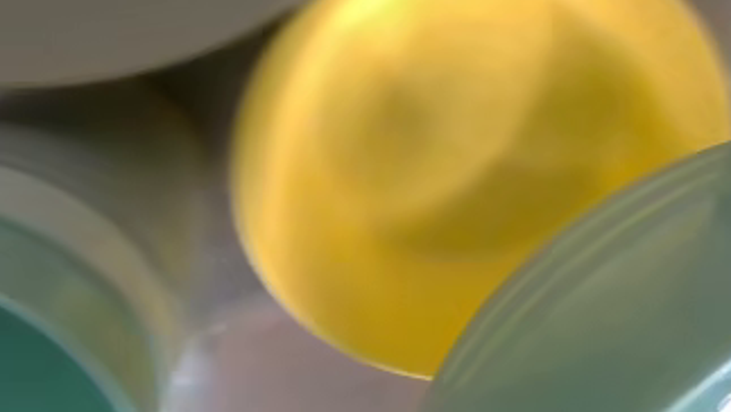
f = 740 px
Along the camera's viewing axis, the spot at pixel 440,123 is 21.2 cm out.
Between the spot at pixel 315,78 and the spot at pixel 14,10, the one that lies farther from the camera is the spot at pixel 315,78.
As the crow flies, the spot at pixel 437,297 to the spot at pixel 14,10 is 12.9 cm.
